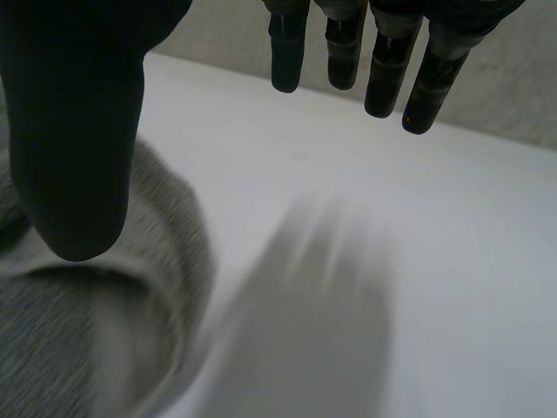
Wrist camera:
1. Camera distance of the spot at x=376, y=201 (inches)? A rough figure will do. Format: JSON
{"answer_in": 17}
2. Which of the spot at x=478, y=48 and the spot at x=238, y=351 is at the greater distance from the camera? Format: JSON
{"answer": "spot at x=478, y=48"}
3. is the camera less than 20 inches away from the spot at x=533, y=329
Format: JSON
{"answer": true}
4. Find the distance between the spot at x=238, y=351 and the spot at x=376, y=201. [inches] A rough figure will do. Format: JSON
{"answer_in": 10}
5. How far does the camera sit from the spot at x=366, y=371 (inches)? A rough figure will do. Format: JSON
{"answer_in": 11}
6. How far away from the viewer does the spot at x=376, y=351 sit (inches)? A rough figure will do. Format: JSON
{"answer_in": 11}
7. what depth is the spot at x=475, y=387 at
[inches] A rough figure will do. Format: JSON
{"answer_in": 11}
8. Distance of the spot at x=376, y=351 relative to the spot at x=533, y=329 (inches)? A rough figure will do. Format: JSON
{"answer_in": 6}
